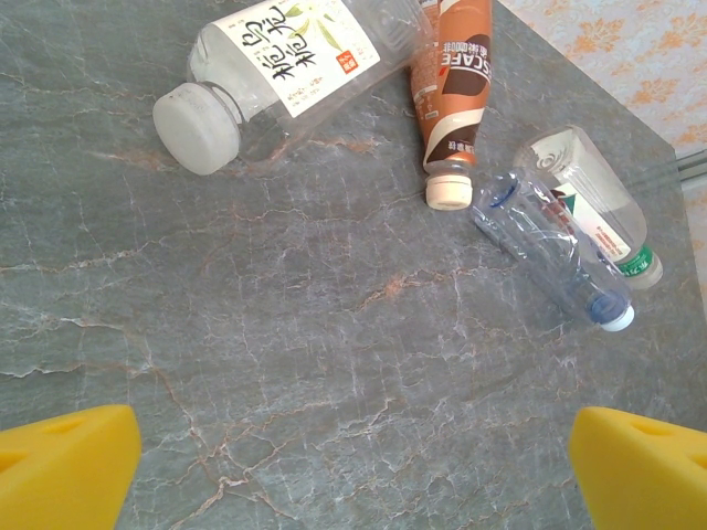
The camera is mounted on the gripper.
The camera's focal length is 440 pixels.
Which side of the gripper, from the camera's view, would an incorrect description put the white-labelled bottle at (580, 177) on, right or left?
left

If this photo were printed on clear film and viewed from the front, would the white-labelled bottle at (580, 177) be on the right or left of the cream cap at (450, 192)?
right

